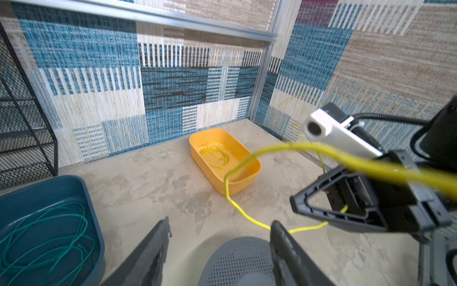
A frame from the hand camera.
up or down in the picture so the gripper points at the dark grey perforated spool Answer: Down
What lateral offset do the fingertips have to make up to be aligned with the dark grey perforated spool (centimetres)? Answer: Right by 4.2 cm
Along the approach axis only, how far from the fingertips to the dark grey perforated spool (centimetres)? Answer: Around 10.1 cm
